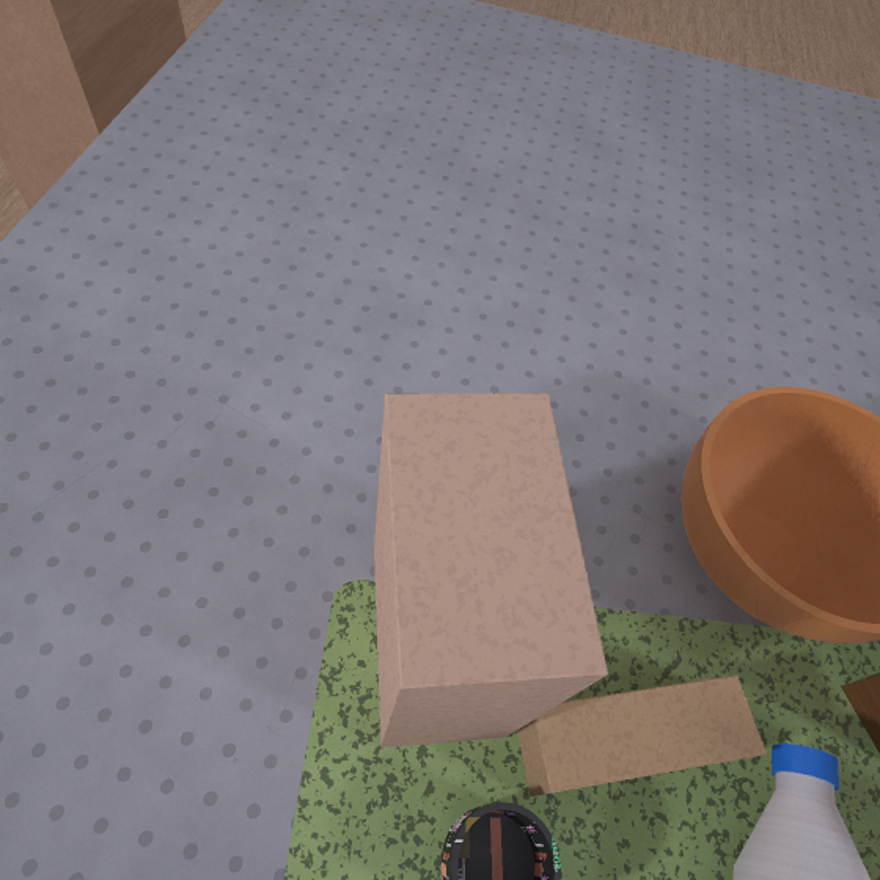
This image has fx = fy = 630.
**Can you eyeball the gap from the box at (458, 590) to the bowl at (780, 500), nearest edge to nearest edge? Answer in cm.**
11.1

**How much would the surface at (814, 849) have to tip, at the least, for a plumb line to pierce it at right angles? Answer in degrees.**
33

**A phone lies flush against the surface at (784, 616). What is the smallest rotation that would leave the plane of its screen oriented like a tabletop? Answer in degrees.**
83

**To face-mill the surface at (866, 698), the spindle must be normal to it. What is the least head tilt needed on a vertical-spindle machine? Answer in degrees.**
90

